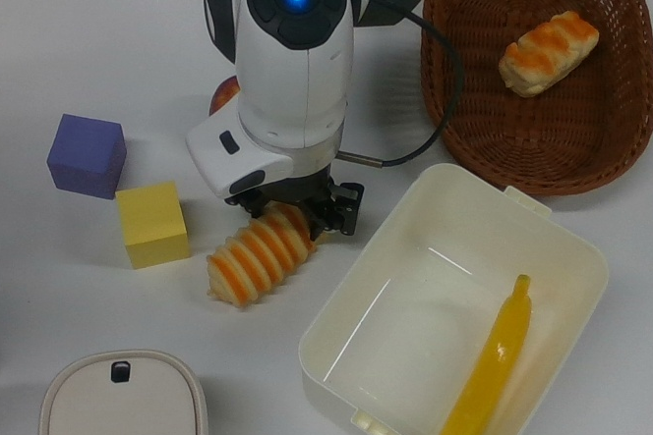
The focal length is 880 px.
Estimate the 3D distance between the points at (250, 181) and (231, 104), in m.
0.065
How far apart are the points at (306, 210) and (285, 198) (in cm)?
5.6
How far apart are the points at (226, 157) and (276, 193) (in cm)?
8.2
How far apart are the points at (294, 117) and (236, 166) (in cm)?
7.6
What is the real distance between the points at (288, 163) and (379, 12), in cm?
13.8
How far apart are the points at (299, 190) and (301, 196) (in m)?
0.011
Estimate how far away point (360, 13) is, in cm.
68.5
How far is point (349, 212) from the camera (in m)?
0.810
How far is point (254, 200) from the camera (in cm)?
83.9
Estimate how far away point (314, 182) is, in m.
0.757
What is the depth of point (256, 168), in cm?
69.3
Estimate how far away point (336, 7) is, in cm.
58.7
